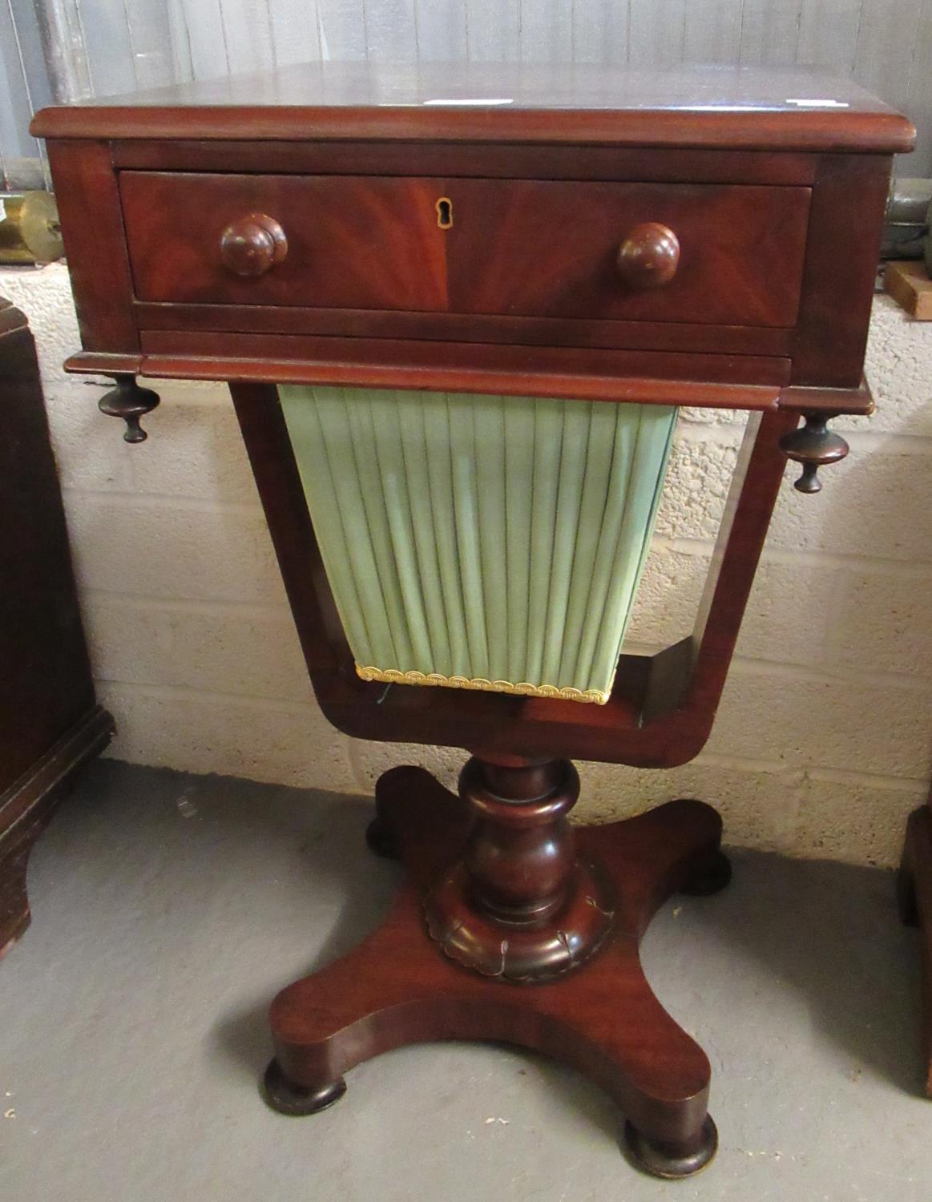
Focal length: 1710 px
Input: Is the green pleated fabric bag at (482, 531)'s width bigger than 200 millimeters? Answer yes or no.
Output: yes
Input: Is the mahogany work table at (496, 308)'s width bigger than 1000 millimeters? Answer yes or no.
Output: no
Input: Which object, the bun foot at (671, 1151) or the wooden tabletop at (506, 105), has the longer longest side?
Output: the wooden tabletop
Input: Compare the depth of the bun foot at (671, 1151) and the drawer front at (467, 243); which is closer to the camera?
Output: the drawer front
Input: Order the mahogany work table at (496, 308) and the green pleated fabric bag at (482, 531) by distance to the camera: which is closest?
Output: the mahogany work table
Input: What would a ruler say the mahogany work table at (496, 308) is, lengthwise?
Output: 667 millimeters
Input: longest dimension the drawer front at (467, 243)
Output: 391 millimeters
